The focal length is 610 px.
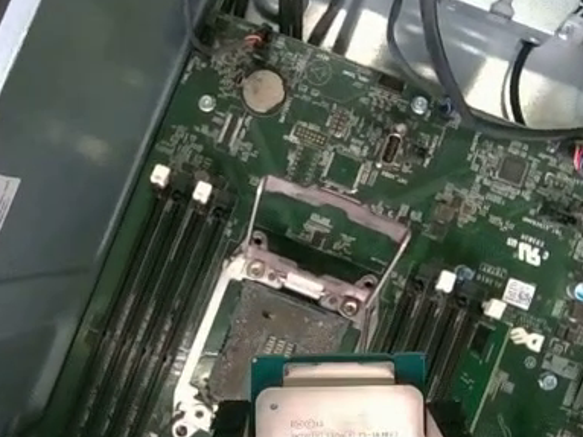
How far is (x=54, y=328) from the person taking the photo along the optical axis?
0.265 m

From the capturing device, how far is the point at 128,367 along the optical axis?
0.933 ft

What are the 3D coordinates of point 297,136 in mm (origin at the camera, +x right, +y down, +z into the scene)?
(3, -39, 285)

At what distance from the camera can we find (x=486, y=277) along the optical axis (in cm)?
28.0

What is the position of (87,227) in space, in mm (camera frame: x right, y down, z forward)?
(-85, 4, 254)

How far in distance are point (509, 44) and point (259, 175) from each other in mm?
141

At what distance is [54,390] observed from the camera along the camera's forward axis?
0.940 ft

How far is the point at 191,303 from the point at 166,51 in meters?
0.115

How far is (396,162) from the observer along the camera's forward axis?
282 mm

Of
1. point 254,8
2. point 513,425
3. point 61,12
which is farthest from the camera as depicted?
point 254,8

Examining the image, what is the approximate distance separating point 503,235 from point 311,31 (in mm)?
137

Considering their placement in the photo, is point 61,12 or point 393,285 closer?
point 61,12

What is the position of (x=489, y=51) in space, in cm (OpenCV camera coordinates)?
(9.9, -8.4, 29.5)

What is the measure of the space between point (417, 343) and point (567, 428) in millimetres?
79

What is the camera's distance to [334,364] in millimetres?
159

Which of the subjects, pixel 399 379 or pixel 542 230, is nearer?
pixel 399 379

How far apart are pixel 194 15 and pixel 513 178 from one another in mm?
167

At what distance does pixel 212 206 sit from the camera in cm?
27.6

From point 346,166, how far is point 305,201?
0.083 feet

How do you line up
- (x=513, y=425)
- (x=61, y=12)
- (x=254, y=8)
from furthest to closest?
(x=254, y=8)
(x=513, y=425)
(x=61, y=12)

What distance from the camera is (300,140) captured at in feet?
0.934

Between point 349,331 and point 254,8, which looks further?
point 254,8

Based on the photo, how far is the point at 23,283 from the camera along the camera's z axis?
218mm
